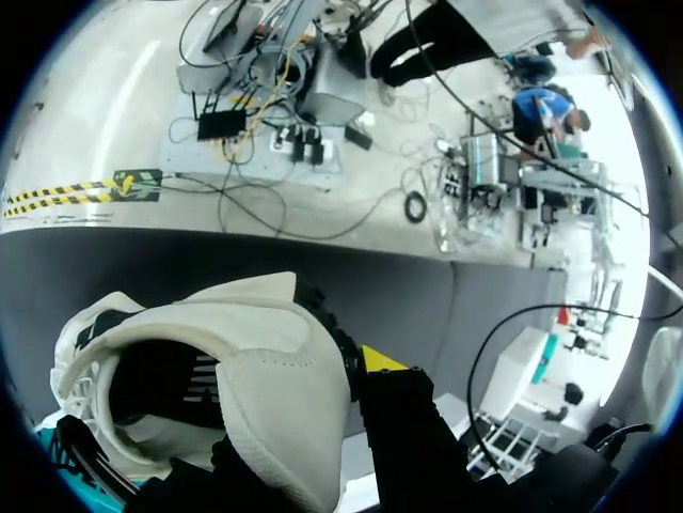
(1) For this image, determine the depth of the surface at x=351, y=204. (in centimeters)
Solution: 112.1 centimetres
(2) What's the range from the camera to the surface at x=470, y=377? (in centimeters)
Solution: 56.2 centimetres
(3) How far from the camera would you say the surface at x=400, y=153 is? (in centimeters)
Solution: 122.8 centimetres
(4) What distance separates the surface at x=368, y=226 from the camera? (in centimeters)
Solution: 118.8 centimetres
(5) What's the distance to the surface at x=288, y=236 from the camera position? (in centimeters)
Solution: 99.4 centimetres
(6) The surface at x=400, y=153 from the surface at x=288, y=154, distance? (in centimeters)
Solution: 73.1 centimetres
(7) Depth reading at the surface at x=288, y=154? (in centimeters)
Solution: 83.3 centimetres
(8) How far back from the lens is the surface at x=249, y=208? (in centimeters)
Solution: 88.0 centimetres
